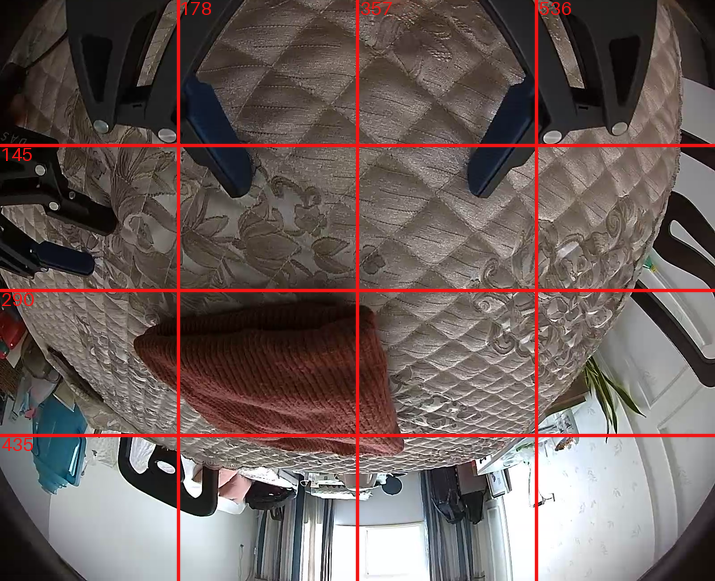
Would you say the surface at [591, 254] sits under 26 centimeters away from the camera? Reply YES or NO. YES
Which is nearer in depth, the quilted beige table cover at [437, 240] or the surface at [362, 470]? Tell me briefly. Looks like the quilted beige table cover at [437, 240].
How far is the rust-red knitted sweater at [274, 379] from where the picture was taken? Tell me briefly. Looks like 12.9 centimeters.
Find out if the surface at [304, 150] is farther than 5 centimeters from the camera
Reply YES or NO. YES
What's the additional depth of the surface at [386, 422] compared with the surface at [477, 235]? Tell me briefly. 3.8 centimeters farther.
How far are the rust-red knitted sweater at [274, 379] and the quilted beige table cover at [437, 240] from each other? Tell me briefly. Just about 10.8 centimeters.
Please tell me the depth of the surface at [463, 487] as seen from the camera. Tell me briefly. About 251.2 centimeters.
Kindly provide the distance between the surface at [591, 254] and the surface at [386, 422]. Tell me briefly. About 17.9 centimeters apart.
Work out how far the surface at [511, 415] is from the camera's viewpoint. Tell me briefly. About 28.0 centimeters.
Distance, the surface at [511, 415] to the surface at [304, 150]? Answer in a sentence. I'd say 36.3 centimeters.
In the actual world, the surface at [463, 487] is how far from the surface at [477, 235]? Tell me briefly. Approximately 382.3 centimeters.
